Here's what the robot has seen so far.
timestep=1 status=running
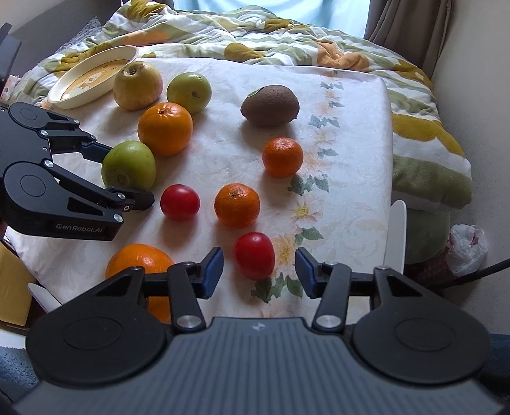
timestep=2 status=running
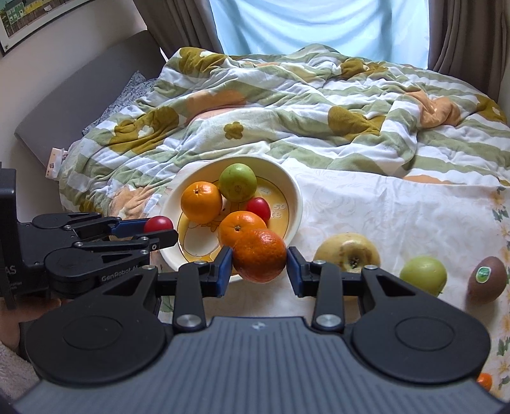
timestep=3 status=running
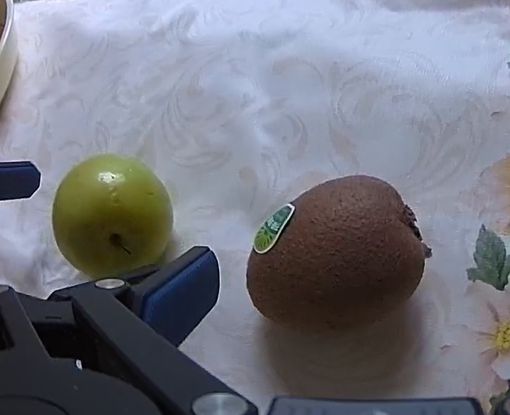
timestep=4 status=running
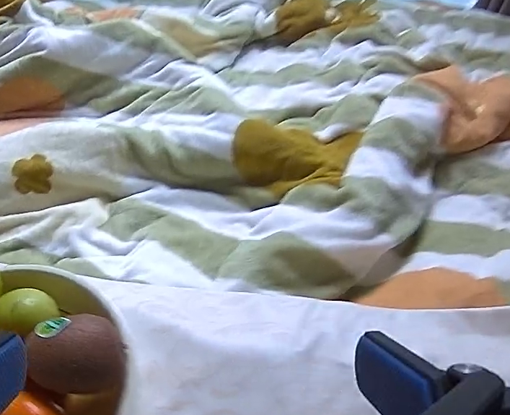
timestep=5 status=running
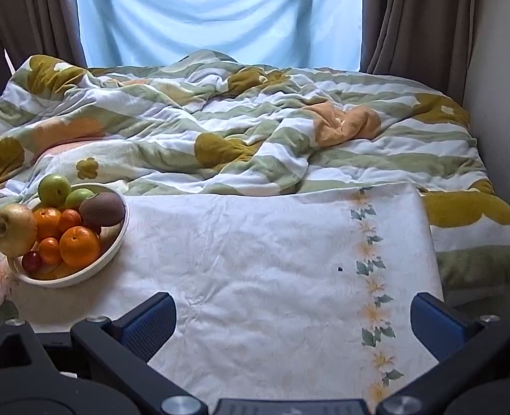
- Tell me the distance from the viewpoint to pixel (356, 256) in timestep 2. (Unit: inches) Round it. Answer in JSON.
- {"estimate_in": 8}
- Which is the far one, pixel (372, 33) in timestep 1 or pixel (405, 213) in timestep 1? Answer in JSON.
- {"estimate": "pixel (372, 33) in timestep 1"}
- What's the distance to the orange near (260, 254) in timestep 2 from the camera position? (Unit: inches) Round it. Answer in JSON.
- {"estimate_in": 5}
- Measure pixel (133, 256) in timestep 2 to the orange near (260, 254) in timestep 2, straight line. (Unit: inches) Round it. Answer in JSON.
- {"estimate_in": 4}
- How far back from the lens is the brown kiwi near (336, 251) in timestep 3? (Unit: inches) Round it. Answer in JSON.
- {"estimate_in": 6}
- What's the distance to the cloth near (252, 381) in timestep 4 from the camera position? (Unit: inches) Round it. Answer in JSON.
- {"estimate_in": 13}
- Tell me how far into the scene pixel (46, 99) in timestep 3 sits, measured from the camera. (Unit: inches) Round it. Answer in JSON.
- {"estimate_in": 13}
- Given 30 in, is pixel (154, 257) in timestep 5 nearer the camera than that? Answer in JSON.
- {"estimate": true}
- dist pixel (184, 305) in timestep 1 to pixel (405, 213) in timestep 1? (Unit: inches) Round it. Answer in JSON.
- {"estimate_in": 6}
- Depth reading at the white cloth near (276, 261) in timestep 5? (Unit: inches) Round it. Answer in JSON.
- {"estimate_in": 18}
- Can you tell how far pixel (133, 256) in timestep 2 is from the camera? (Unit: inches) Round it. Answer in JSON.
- {"estimate_in": 6}
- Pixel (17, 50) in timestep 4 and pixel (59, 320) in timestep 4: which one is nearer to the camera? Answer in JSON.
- {"estimate": "pixel (59, 320) in timestep 4"}
